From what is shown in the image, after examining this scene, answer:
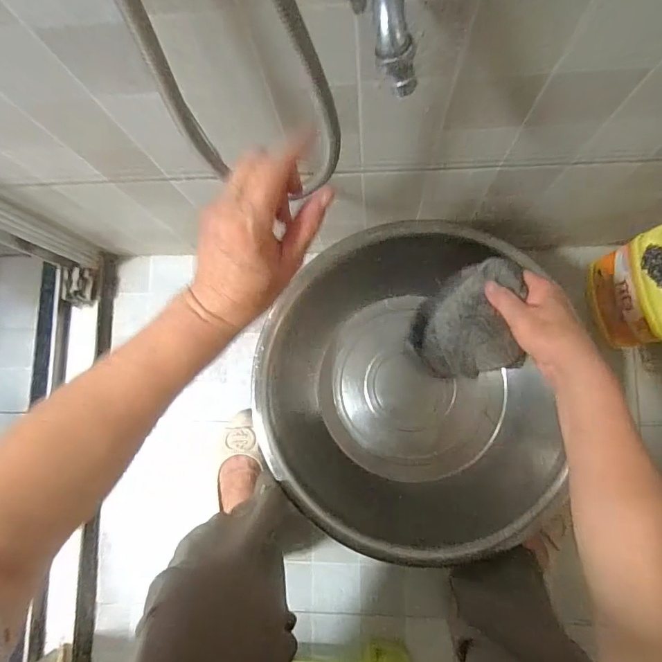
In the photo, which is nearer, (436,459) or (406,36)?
(406,36)

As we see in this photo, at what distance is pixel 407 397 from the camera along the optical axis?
76.3cm

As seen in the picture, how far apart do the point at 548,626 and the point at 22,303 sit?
95.0 cm

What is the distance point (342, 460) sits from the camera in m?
0.74

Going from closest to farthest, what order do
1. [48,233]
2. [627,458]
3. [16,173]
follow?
[627,458] < [16,173] < [48,233]

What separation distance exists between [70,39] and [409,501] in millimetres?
704

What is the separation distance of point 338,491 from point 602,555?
1.499ft

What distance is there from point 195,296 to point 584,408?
0.32m

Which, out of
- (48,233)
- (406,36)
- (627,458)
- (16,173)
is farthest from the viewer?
(48,233)

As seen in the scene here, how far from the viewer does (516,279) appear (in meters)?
0.44

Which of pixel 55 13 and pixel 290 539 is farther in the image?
pixel 290 539

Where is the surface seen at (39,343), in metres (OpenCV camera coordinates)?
(-0.514, 0.023, 0.793)

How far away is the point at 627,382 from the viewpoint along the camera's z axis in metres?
0.73

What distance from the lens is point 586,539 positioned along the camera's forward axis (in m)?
0.34

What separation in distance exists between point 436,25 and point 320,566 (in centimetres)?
72.9

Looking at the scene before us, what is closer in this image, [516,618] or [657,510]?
[657,510]

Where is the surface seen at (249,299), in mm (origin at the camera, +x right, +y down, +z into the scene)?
(-55, -21, 303)

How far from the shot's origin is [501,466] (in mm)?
701

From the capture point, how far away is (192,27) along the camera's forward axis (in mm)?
313

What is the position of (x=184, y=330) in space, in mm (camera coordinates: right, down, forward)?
(-98, 0, 302)

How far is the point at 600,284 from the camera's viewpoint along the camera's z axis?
0.69 m

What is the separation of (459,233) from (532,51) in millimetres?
325

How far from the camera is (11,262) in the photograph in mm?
832
